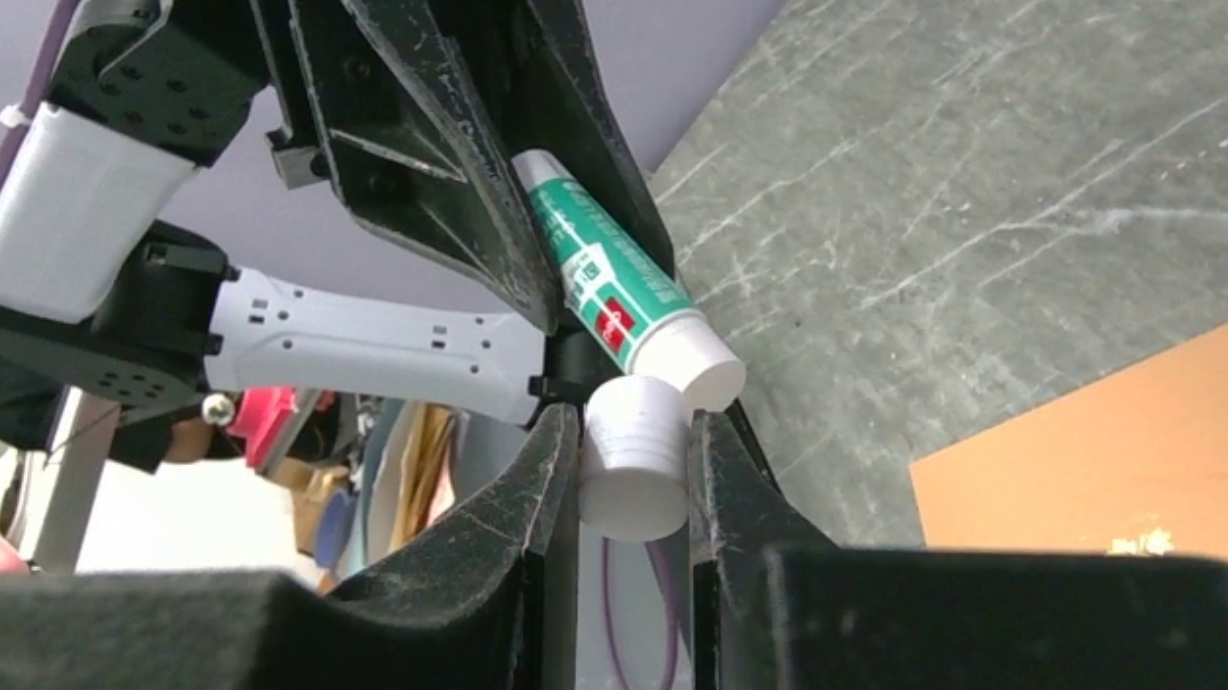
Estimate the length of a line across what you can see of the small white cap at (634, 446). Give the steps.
True size: about 2.7 cm
Edges: (634, 377), (634, 540)
Apparent size = 540 - 377 = 163 px
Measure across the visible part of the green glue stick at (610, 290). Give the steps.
True size: about 1.8 cm
Edges: (580, 317), (649, 258)
Apparent size = sqrt((649 - 580)^2 + (317 - 258)^2) = 91 px
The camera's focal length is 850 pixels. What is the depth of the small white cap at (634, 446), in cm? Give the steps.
Distance = focal length * true size / apparent size = 850 * 2.7 / 163 = 14.1 cm
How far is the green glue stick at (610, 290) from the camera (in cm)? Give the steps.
Distance = focal length * true size / apparent size = 850 * 1.8 / 91 = 16.8 cm
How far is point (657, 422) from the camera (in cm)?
14.0
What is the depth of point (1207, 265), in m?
0.407
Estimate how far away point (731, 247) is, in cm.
69.6
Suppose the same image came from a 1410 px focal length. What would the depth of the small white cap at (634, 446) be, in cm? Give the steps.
Distance = focal length * true size / apparent size = 1410 * 2.7 / 163 = 23.4 cm
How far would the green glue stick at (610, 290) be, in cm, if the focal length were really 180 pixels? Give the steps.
Distance = focal length * true size / apparent size = 180 * 1.8 / 91 = 3.6 cm
